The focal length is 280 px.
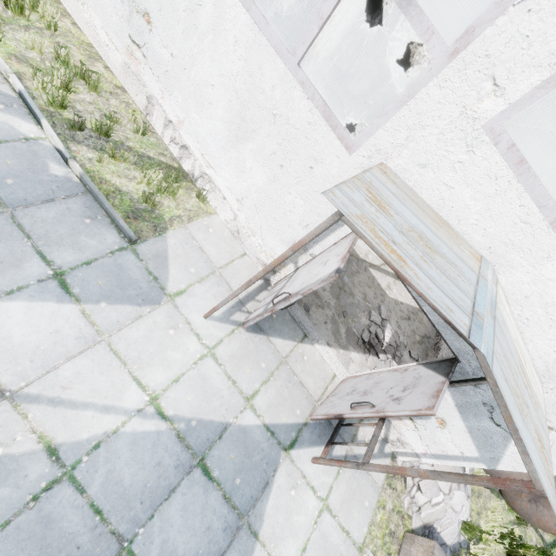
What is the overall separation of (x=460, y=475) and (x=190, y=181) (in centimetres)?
588

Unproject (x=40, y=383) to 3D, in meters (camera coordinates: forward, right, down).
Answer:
(3.04, -2.60, 1.16)

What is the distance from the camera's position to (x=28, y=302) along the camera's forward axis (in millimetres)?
3256

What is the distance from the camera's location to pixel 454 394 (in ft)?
13.8

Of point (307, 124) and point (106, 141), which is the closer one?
point (307, 124)

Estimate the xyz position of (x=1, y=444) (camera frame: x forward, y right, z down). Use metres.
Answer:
(2.71, -2.70, 1.62)

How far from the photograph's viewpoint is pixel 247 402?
4293mm

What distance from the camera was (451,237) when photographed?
3.00 m

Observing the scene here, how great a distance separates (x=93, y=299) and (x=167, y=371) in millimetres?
1361

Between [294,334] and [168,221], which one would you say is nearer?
[168,221]

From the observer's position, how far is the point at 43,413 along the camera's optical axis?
2961 mm

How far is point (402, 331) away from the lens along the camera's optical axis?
739 centimetres

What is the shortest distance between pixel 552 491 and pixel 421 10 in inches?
177

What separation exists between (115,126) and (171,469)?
18.0 ft

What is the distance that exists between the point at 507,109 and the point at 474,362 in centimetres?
304

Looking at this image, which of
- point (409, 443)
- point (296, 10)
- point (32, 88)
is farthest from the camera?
point (296, 10)

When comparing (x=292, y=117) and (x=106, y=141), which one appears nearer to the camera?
(x=292, y=117)

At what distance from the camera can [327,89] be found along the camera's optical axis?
11.3 m

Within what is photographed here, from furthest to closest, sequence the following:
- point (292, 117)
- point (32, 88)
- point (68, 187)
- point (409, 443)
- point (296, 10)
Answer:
point (296, 10) > point (409, 443) > point (32, 88) > point (68, 187) > point (292, 117)

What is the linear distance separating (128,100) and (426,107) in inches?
208

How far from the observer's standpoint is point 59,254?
363cm

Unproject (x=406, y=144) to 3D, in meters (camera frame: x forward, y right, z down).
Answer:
(3.13, 1.44, -1.50)

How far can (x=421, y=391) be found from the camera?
363 centimetres
